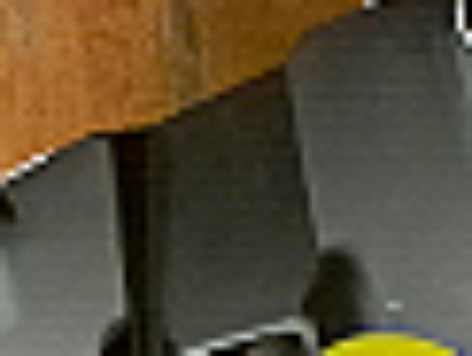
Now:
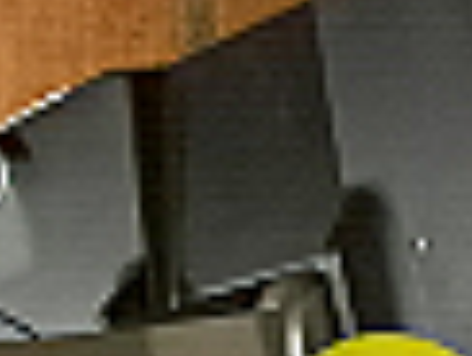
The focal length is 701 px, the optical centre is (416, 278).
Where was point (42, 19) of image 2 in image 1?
[36, 111]
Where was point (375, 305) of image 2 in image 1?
out of view
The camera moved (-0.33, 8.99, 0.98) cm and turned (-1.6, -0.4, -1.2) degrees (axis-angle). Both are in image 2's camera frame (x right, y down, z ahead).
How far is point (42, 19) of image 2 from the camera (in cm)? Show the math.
Match in image 1: (36, 111)
Lens distortion: small
With the camera's turn undone = (36, 111) rotated by (1.6, 0.4, 1.2) degrees = (43, 83)
Parallax in y = 83 - 19 = 64 px
Pixels from centre = 83 - 278 = -195 px
Depth = (focal length * move down - pixels from centre * move ahead) / parallax = (701 * 8.99 - (-195) * 0.98) / 64 = (6301.99 - (-191.1)) / 64 = 6493.09 / 64 = 101.5 cm
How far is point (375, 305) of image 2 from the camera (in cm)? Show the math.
Match in image 1: out of view, so can't triangulate
Estimated depth ≈ 48.1 cm
